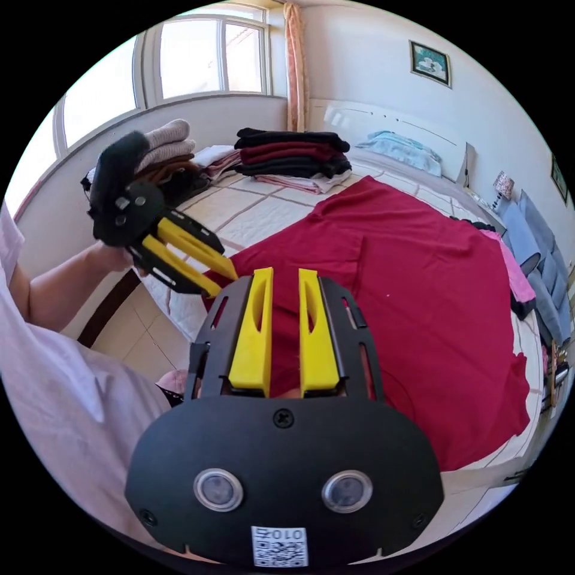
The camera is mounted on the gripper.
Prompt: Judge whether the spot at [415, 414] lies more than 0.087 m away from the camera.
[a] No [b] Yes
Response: b

